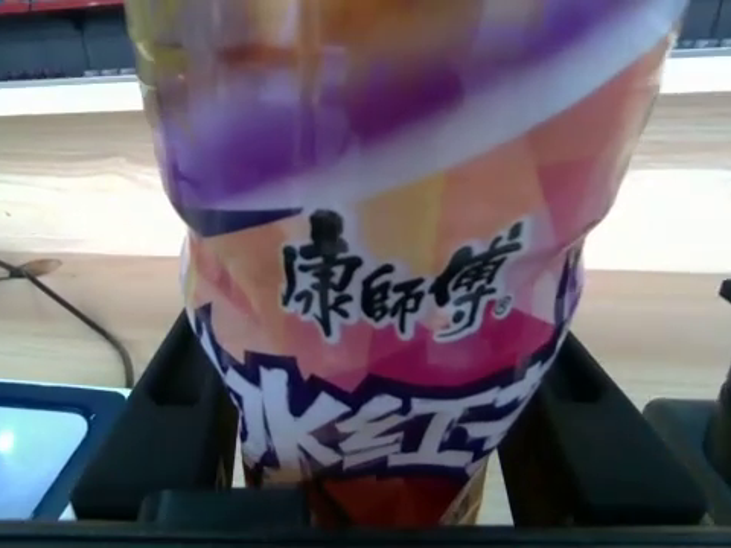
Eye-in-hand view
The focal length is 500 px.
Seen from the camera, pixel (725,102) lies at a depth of 13.6 inches.
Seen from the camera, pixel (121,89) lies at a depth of 12.4 inches.
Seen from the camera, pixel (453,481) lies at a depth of 3.1 inches.
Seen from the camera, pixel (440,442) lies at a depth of 2.9 inches.
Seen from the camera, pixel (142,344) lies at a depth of 13.5 inches.
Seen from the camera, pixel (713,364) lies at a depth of 12.5 inches.
